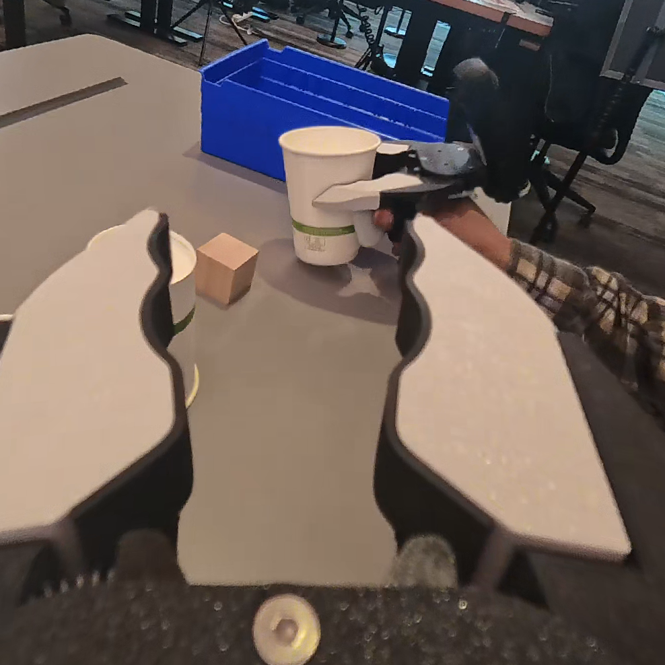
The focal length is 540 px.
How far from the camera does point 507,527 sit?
6.8 cm

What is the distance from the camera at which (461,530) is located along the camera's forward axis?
71 millimetres

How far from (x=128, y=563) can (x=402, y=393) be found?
0.136 ft

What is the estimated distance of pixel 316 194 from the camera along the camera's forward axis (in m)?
0.453

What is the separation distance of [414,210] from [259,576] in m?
0.300

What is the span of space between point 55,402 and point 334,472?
1.024 ft

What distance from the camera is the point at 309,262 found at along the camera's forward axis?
19.52 inches

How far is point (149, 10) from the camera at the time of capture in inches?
119.61

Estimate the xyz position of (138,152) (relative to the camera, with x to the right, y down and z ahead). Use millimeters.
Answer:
(-232, -217, 602)

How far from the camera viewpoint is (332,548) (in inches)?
13.29

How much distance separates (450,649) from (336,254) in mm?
446

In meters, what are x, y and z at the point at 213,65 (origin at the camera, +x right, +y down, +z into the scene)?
(-0.145, -0.324, 0.603)

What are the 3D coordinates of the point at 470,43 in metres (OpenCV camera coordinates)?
(0.484, -1.040, 1.842)

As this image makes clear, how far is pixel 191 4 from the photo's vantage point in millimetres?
3869

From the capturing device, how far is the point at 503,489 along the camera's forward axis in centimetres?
7.1

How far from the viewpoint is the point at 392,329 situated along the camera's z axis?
498mm
